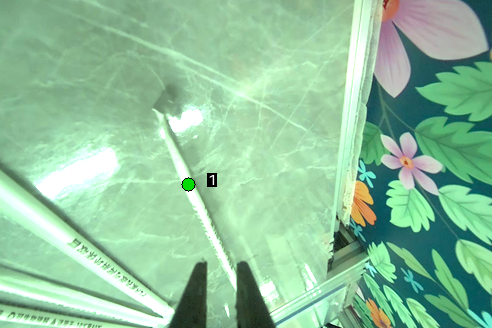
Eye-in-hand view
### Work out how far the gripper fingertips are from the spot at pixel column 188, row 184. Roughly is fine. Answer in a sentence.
I estimate 5 centimeters.

